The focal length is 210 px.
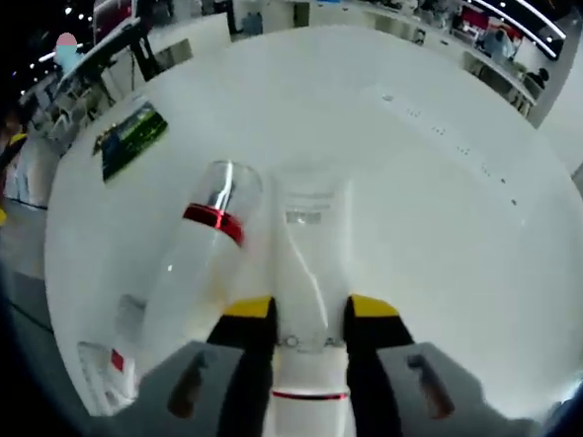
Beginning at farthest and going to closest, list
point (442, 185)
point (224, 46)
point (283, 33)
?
point (283, 33), point (224, 46), point (442, 185)

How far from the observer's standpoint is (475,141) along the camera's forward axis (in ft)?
0.641

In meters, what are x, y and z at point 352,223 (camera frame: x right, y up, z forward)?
(0.045, -0.004, 0.150)

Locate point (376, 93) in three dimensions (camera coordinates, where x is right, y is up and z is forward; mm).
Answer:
(118, 178, 236)

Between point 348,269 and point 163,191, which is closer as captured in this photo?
point 348,269

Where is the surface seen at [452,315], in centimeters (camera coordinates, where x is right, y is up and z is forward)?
(12.0, -7.8, 11.1)

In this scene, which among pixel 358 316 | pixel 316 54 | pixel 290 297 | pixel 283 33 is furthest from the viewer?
pixel 283 33

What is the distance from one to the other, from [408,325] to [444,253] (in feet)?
0.218

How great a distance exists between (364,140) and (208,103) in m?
0.210

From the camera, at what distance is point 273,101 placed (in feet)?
0.743

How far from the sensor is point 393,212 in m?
0.153

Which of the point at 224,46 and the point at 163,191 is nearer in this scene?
the point at 163,191

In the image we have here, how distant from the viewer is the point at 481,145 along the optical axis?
7.58 inches

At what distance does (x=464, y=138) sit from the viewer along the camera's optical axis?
197mm

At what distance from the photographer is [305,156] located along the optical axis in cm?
18.1

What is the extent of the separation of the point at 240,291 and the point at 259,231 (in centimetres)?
4.5

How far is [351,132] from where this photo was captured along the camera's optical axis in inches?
7.68

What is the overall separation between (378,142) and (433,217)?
0.094m

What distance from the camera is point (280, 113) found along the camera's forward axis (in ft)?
0.699

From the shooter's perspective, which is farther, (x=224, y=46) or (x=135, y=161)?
(x=224, y=46)

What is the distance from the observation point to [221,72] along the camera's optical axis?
287 mm

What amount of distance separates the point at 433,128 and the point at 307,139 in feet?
0.558

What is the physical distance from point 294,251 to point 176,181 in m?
0.137
